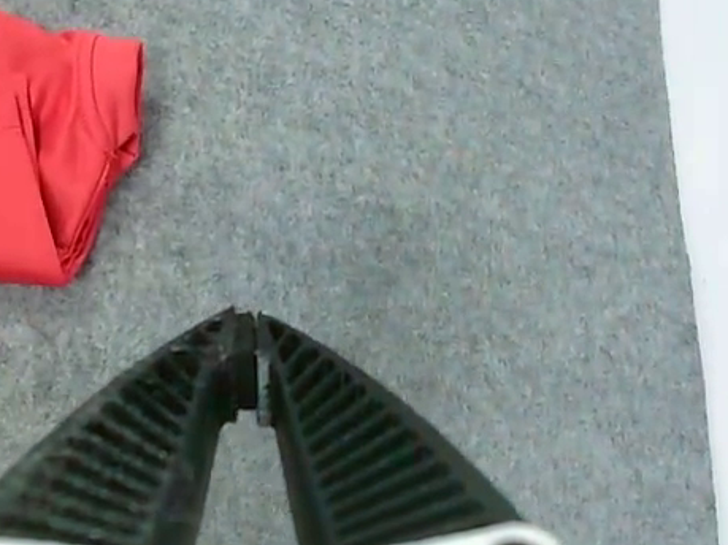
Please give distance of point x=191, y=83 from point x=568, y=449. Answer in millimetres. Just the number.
310
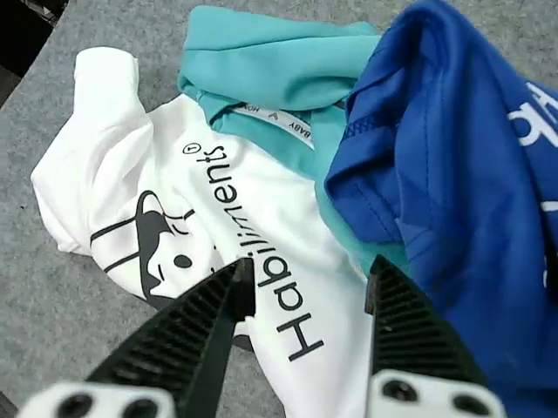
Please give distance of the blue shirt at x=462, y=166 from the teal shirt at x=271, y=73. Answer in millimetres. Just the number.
114
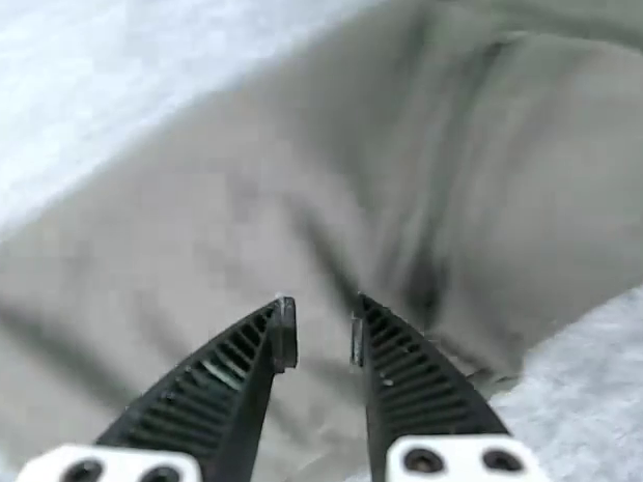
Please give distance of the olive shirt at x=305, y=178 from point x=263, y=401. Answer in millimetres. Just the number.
91
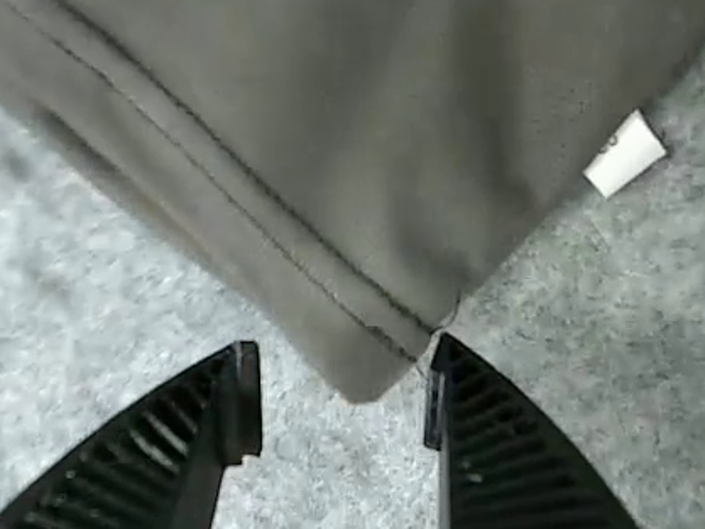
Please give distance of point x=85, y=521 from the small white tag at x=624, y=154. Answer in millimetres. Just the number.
116
